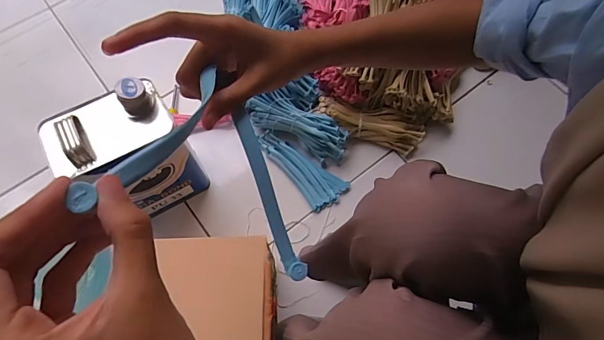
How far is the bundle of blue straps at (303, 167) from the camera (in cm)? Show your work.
Endpoints: (258, 133), (346, 192)
Physical size: about 21.0 cm
Apparent size = sqrt((346 - 258)^2 + (192 - 133)^2) = 106 px
Focal length: about 380 px
Distance from the camera = focal length * physical size / apparent size = 380 * 21.0 / 106 = 75.3 cm
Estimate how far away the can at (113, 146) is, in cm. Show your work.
Endpoints: (40, 124), (197, 123)
Physical size: about 25.5 cm
Apparent size = sqrt((197 - 40)^2 + (124 - 123)^2) = 157 px
Distance from the camera = focal length * physical size / apparent size = 380 * 25.5 / 157 = 61.7 cm
